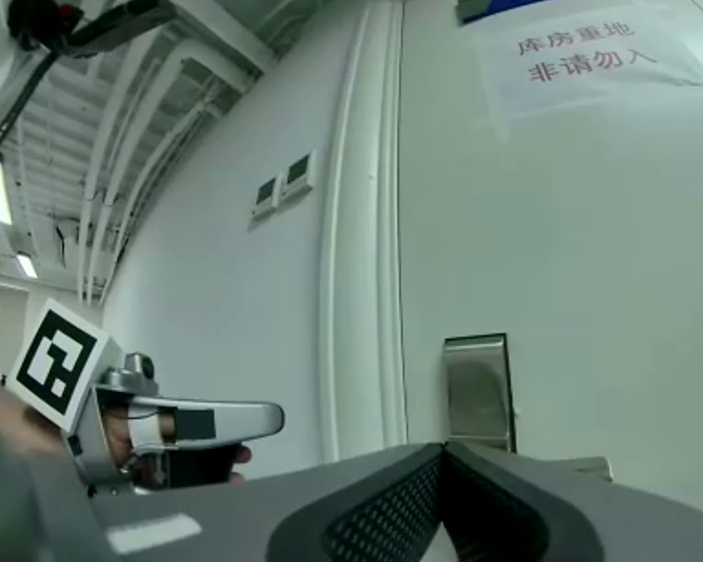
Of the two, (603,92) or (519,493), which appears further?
(603,92)

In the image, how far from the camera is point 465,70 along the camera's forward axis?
366mm

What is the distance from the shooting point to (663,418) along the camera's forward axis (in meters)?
0.118

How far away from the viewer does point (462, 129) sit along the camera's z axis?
342 mm

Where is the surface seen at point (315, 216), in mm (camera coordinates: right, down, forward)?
(-63, -110, 495)

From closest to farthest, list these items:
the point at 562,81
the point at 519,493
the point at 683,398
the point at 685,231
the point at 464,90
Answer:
the point at 519,493
the point at 683,398
the point at 685,231
the point at 562,81
the point at 464,90

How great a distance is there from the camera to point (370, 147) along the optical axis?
0.434m

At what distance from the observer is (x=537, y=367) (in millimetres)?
214

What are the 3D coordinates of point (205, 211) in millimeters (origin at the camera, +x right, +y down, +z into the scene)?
(-497, -234, 949)

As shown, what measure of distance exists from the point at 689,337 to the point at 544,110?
311 millimetres

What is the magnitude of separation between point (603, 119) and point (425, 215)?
9.89 inches

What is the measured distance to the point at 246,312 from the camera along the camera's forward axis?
23.33 inches

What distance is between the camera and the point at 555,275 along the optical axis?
0.725 feet

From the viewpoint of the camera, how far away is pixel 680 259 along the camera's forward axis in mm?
136

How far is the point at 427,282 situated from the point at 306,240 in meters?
0.252

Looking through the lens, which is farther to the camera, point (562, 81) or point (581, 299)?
point (562, 81)

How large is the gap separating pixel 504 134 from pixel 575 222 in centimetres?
15.5

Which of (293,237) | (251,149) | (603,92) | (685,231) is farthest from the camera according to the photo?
(251,149)

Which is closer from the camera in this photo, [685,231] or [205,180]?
[685,231]

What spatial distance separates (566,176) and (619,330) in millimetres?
176

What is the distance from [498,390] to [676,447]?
0.599 ft

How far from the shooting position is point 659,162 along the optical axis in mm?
159

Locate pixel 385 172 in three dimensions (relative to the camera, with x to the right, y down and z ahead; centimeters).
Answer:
(4.5, -16.2, 40.7)
